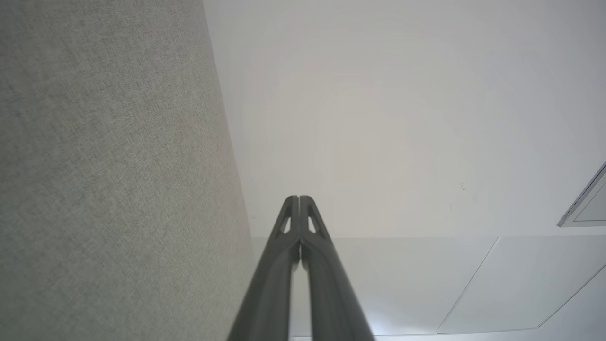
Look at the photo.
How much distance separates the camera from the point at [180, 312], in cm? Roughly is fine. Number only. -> 23
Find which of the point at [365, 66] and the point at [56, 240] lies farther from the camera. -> point at [365, 66]
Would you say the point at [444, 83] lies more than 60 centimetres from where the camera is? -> No
